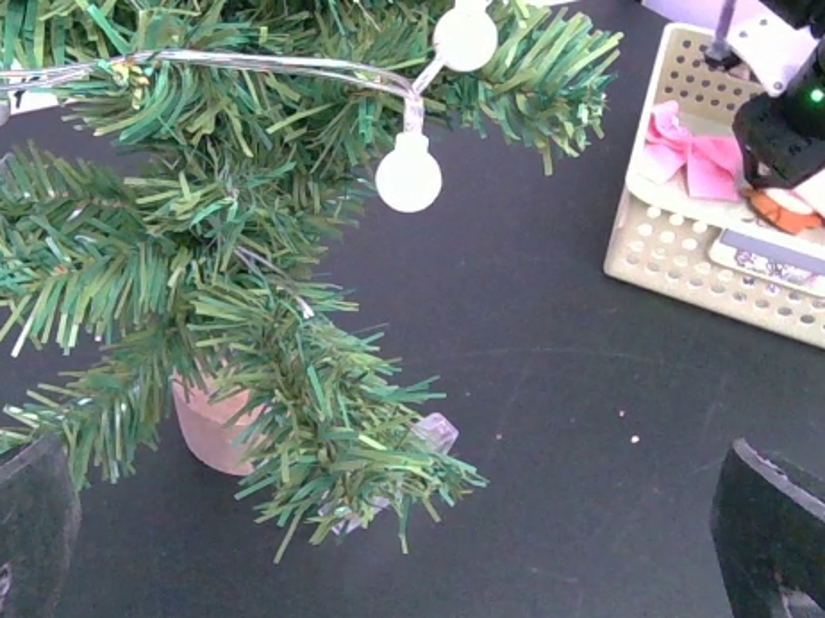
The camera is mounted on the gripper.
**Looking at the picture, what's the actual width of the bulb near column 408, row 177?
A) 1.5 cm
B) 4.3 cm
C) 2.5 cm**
A

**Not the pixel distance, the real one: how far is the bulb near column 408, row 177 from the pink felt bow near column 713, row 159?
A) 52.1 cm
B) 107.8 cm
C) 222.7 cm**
A

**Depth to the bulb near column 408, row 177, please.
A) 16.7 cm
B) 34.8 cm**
A

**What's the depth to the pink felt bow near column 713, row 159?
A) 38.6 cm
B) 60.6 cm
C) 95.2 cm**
B

